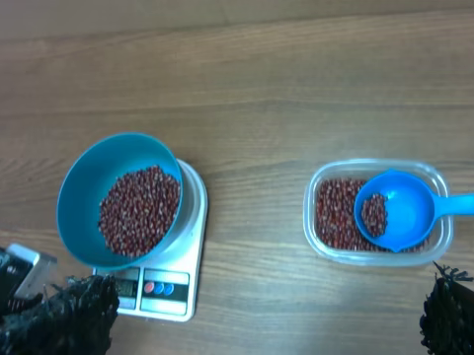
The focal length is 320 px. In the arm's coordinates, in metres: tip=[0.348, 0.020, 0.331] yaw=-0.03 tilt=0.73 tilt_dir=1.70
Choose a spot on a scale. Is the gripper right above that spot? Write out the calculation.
Scale: at (156, 285)
Where the gripper would land: (314, 277)
Gap right in the image ~ -0.211 m
Gap up in the image ~ -0.012 m
Image right, in the arm's axes = (cos(yaw), sin(yaw)) = (cos(-0.03), sin(-0.03)) = (1.000, -0.030)
Image up, in the arm's axes = (-sin(yaw), cos(yaw)) = (0.030, 1.000)
Move = gap right * image right + gap up * image up = -0.211 * (1.000, -0.030) + (-0.012) * (0.030, 1.000) = (-0.211, -0.006) m
Goal = tip + move = (0.348, 0.020) + (-0.211, -0.006) = (0.137, 0.014) m
Distance to move = sqrt((-0.211)**2 + (-0.006)**2) = 0.211 m
Lined up (within 0.02 m)? 0.211 >= 0.02, so no
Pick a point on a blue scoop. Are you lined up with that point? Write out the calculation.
Blue scoop: at (415, 207)
Where the gripper would land: (314, 277)
Gap right in the image ~ 0.122 m
Gap up in the image ~ 0.080 m
Image right, in the arm's axes = (cos(yaw), sin(yaw)) = (cos(-0.03), sin(-0.03)) = (1.000, -0.030)
Image up, in the arm's axes = (-sin(yaw), cos(yaw)) = (0.030, 1.000)
Move = gap right * image right + gap up * image up = 0.122 * (1.000, -0.030) + 0.080 * (0.030, 1.000) = (0.124, 0.076) m
Goal = tip + move = (0.348, 0.020) + (0.124, 0.076) = (0.472, 0.096) m
Distance to move = sqrt(0.124**2 + 0.076**2) = 0.145 m
Lined up (within 0.02 m)? 0.145 >= 0.02, so no
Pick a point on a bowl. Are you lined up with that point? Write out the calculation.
Bowl: at (127, 152)
Where the gripper would land: (314, 277)
Gap right in the image ~ -0.245 m
Gap up in the image ~ 0.161 m
Image right, in the arm's axes = (cos(yaw), sin(yaw)) = (cos(-0.03), sin(-0.03)) = (1.000, -0.030)
Image up, in the arm's axes = (-sin(yaw), cos(yaw)) = (0.030, 1.000)
Move = gap right * image right + gap up * image up = -0.245 * (1.000, -0.030) + 0.161 * (0.030, 1.000) = (-0.240, 0.168) m
Goal = tip + move = (0.348, 0.020) + (-0.240, 0.168) = (0.108, 0.188) m
Distance to move = sqrt((-0.240)**2 + 0.168**2) = 0.293 m
Lined up (within 0.02 m)? 0.293 >= 0.02, so no
